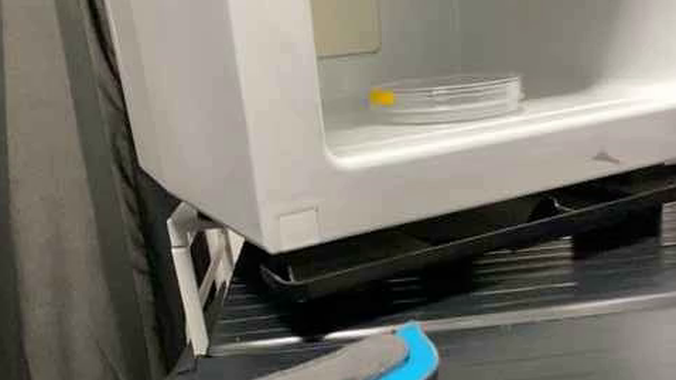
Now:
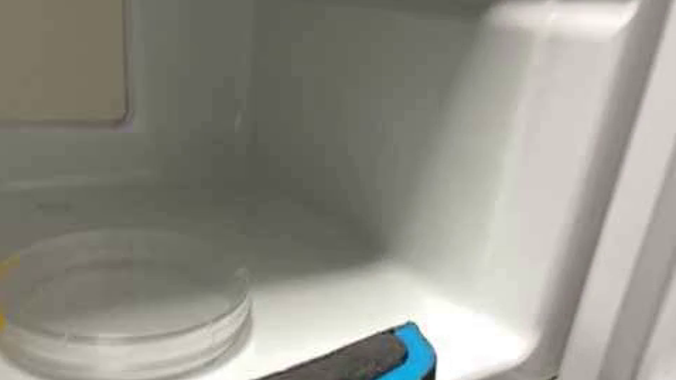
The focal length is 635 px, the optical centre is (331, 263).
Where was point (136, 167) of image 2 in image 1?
[386, 81]
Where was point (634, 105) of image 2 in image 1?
out of view
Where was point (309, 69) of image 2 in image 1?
out of view
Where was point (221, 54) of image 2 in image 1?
out of view
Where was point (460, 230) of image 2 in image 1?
[658, 29]
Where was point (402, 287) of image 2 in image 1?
[616, 92]
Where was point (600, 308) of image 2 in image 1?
out of view
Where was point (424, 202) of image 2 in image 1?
[625, 23]
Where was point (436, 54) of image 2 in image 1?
out of view
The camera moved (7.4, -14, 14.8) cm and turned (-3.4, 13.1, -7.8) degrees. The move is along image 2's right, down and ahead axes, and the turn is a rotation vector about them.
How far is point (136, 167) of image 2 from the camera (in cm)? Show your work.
In image 1: (386, 81)
Lens distortion: small
With the camera's turn undone = (386, 81) rotated by (3.4, -13.1, 7.8) degrees = (268, 38)
Shift in x = 268 − 136 = 132 px
Pixels from centre = 268 − 331 = -63 px
Depth = (focal length × move right − pixels from centre × move ahead) / shift = (635 × 7.4 − (-63) × 14.8) / 132 = (4699 − (-932.4)) / 132 = 5631.4 / 132 = 42.7 cm
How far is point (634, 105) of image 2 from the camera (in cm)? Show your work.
In image 1: out of view, so can't triangulate
Depth ≈ 22.7 cm
